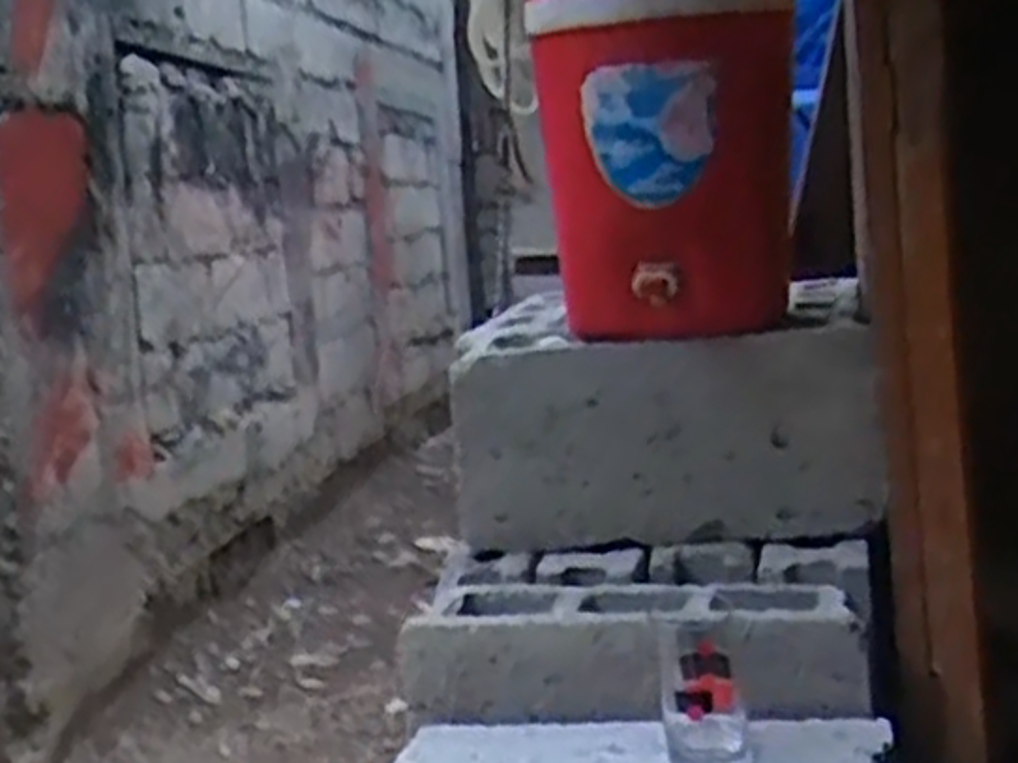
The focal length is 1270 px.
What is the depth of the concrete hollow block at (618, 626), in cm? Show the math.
Endpoints: (396, 643), (867, 634)
Actual span ≈ 41.5 cm
Span in the image = √((867 − 396)² + (643 − 634)²) = 471 px
Depth = focal length × actual span ÷ span in the image = 1270 × 41.5 ÷ 471 = 111.9 cm
